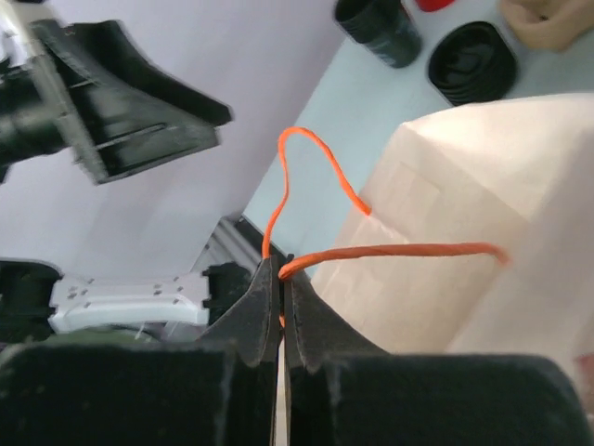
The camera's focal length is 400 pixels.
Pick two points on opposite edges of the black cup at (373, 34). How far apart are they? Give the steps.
Physical span ≈ 11.2 cm
Opposite edges: (347, 34), (419, 34)
Span in pixels = 419 - 347 = 72 px
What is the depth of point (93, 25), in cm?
29.8
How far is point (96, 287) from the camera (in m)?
0.521
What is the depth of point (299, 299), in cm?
10.3
